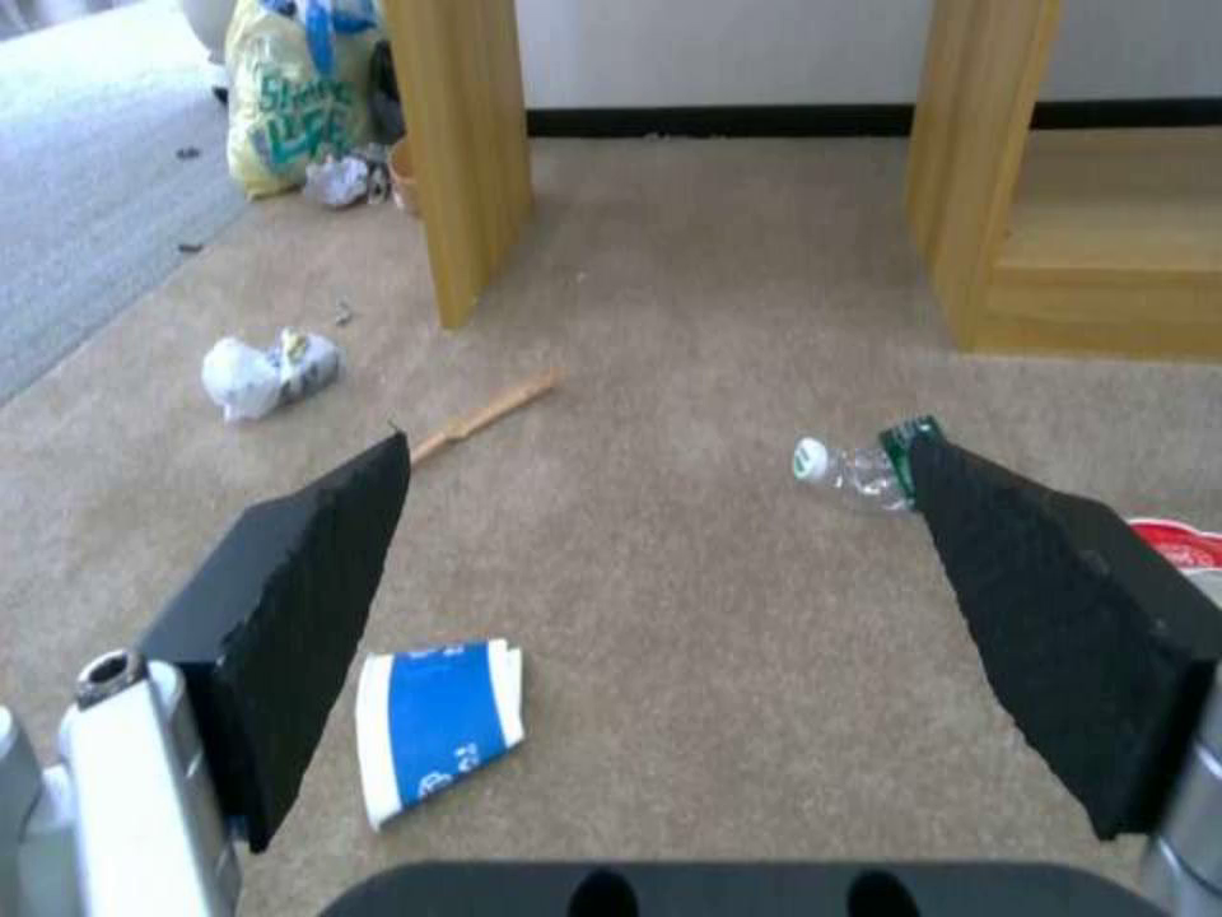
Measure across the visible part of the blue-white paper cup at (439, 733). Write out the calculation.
Actual size ≈ 12.1 cm
Opposite edges: (357, 743), (524, 724)
Size in pixels = sqrt((524 - 357)^2 + (743 - 724)^2) = 168 px
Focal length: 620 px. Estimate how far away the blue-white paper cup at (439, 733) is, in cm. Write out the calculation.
Distance from the camera = focal length * actual size / size in pixels = 620 * 12.1 / 168 = 44.7 cm
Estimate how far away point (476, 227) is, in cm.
90.3
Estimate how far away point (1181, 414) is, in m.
0.65
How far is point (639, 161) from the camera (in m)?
1.23
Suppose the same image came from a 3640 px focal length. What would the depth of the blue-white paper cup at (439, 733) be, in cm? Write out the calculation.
Distance from the camera = focal length * actual size / size in pixels = 3640 * 12.1 / 168 = 262.2 cm
